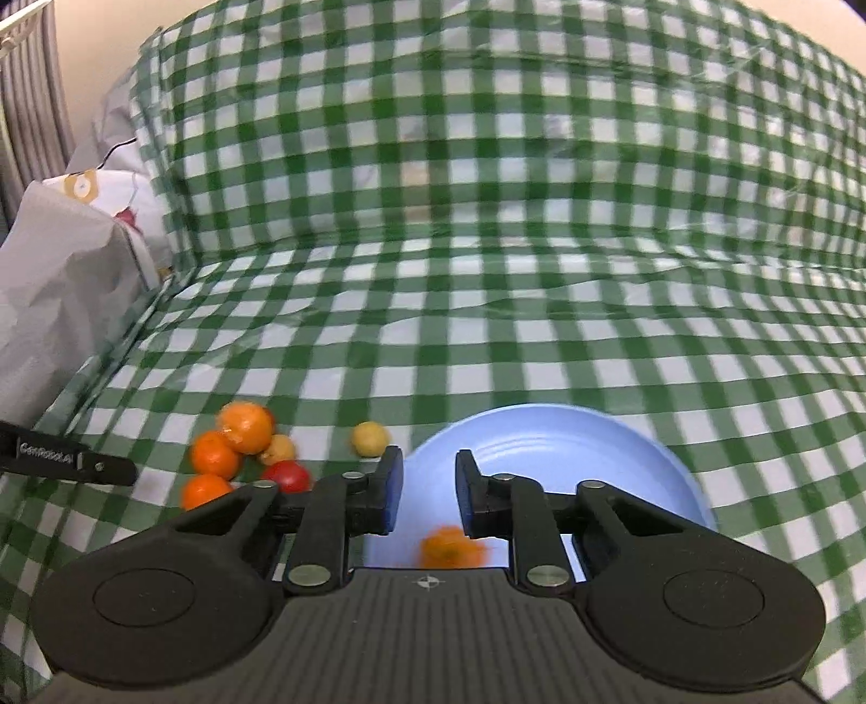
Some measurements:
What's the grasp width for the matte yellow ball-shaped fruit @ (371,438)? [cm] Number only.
2.8
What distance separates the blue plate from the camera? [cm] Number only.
26.6
